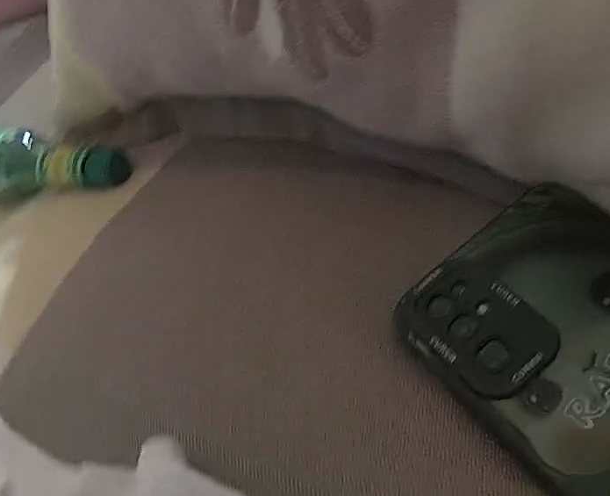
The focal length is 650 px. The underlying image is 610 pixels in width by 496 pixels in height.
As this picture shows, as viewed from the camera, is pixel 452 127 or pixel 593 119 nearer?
pixel 593 119

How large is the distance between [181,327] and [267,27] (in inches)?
4.61

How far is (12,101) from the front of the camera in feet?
1.914

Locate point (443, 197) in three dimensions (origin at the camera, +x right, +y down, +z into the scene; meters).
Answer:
(0.050, -0.020, 0.238)

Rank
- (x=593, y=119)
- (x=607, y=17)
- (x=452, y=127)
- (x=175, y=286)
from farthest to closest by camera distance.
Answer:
(x=175, y=286) > (x=452, y=127) > (x=593, y=119) > (x=607, y=17)

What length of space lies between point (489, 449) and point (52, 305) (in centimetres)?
22.5

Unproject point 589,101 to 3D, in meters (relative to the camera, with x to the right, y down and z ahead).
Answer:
(0.070, -0.041, 0.154)

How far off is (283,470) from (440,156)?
12.5 centimetres

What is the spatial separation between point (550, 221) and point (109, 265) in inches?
7.90

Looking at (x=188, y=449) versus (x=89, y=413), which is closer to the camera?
(x=188, y=449)

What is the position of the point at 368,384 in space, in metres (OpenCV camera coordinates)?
(0.019, 0.042, 0.197)

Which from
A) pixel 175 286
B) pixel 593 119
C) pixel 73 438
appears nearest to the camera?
pixel 593 119

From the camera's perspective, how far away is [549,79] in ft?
0.522

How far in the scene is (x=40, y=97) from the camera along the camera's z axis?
0.548 metres

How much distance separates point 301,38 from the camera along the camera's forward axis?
0.216 m

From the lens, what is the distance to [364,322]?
0.214 metres

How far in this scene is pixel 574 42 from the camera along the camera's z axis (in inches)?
5.79

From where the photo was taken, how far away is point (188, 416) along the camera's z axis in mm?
219

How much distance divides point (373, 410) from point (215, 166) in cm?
16.9

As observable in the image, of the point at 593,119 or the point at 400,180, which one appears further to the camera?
the point at 400,180

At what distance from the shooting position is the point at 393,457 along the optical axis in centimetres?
17.7

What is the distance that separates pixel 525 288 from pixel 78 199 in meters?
0.271

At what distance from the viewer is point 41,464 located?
229 millimetres
